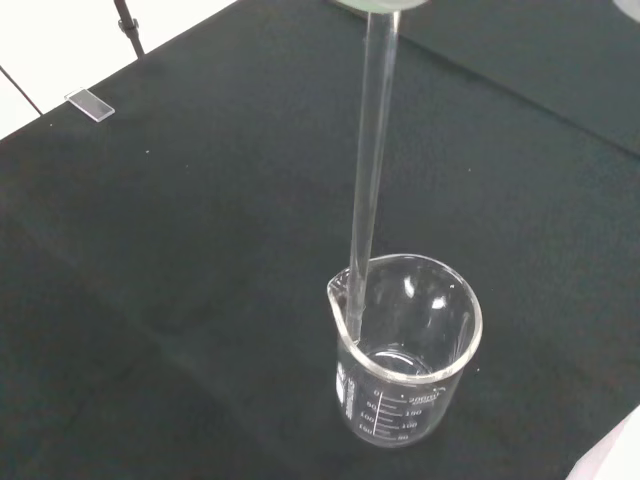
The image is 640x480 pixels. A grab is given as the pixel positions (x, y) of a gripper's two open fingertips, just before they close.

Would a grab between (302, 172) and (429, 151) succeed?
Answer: Yes

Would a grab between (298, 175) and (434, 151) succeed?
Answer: Yes

